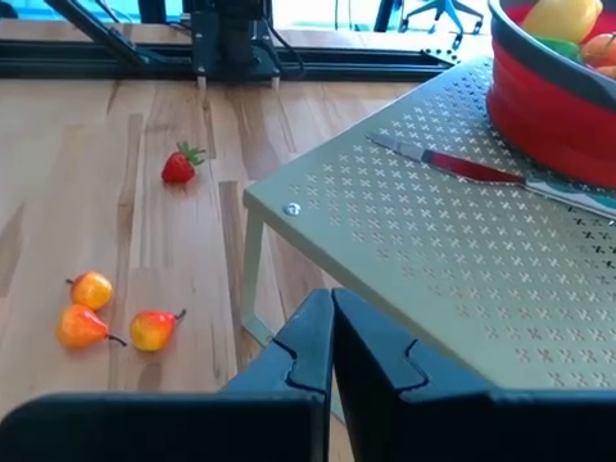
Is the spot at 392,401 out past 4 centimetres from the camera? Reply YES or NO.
YES
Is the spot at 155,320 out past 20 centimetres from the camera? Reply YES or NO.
YES
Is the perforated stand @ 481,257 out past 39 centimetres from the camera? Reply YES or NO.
NO
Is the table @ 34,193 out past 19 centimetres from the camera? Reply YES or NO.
YES
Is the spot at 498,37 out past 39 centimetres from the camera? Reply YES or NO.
NO
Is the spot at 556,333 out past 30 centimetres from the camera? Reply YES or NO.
NO
